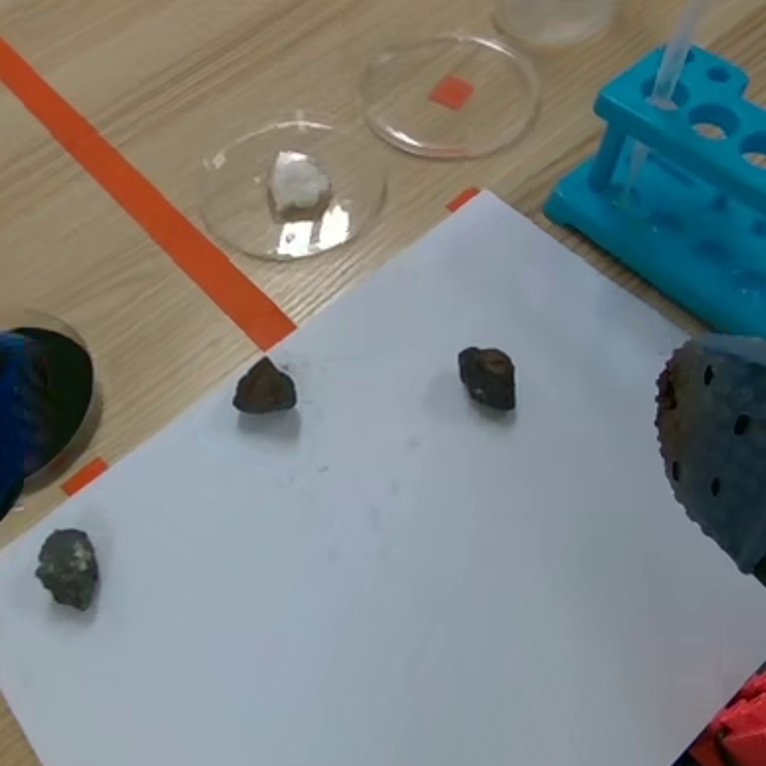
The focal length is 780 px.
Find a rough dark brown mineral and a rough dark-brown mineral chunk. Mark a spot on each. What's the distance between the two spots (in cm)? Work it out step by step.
Rough dark brown mineral: at (68, 572), depth ≈ 27.9 cm
Rough dark-brown mineral chunk: at (487, 374), depth ≈ 30.1 cm
Offset in the image plane ≈ 17.1 cm
Depth offset = 30.1 - 27.9 = 2.2 cm
Straight-line distance = √(offset in the image plane² + depth offset²) = √(17.1² + 2.2²) = 17.2 cm
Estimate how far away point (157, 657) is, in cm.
27.7
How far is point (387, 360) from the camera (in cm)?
33.2
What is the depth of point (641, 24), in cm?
42.6
